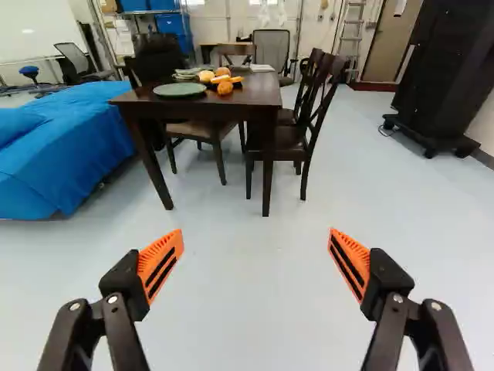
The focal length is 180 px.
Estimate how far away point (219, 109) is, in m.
0.825
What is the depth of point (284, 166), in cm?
173.7
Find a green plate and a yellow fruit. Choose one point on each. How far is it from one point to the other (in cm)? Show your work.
Green plate: pixel (181, 89), depth ≈ 92.2 cm
Yellow fruit: pixel (225, 88), depth ≈ 91.2 cm
Gap across the image ≈ 22.7 cm
Depth gap = 92.2 - 91.2 = 1.0 cm
Total distance = √(gap across the image² + depth gap²) = √(22.7² + 1.0²) = 22.7 cm
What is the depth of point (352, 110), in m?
3.054
